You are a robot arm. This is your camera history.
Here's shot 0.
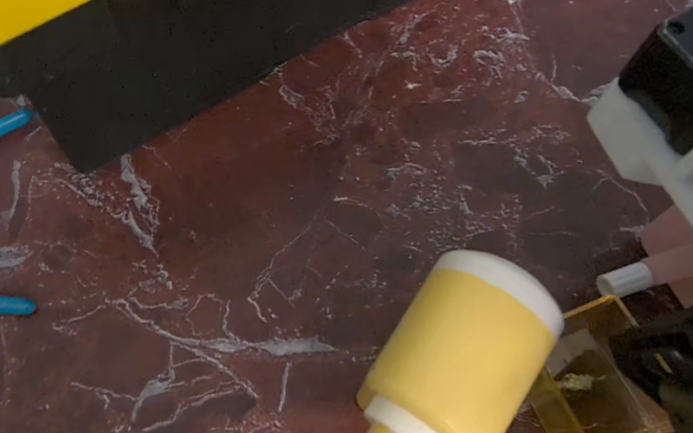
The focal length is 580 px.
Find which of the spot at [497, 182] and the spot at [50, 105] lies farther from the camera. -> spot at [497, 182]
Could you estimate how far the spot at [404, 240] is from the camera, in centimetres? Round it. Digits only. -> 32
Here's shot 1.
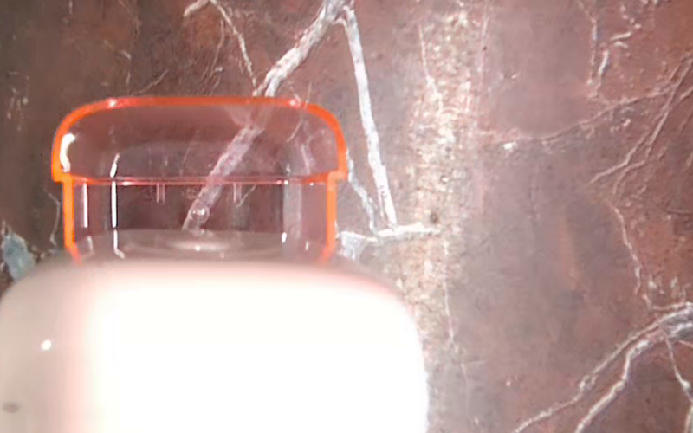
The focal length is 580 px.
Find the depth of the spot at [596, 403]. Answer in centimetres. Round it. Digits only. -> 17
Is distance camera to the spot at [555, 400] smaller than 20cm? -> yes
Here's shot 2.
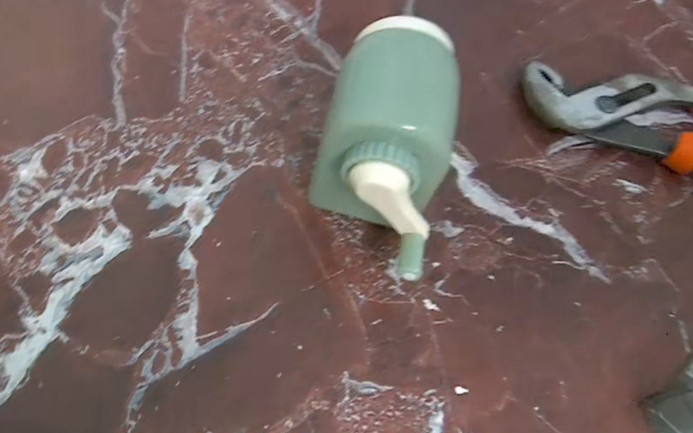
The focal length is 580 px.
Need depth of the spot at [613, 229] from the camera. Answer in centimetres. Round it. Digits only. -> 36
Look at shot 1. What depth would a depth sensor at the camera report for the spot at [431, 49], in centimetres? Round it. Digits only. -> 16
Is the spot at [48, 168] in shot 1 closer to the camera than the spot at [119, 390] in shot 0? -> yes
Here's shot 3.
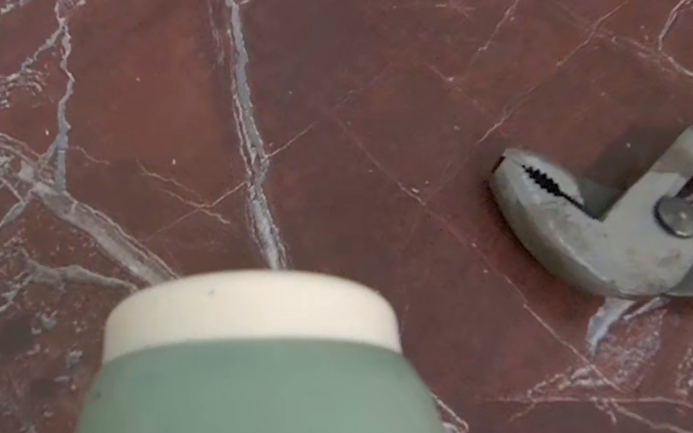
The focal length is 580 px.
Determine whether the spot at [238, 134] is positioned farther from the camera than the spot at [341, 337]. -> yes
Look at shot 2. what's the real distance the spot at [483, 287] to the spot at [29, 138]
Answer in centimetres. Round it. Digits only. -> 27
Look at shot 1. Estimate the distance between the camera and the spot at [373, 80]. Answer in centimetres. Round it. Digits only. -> 15
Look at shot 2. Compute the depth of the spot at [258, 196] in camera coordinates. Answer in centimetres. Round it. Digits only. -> 33
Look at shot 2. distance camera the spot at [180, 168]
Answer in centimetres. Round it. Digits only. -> 33
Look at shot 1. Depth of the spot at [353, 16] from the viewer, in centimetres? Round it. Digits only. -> 15
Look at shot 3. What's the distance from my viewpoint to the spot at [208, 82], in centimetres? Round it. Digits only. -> 19
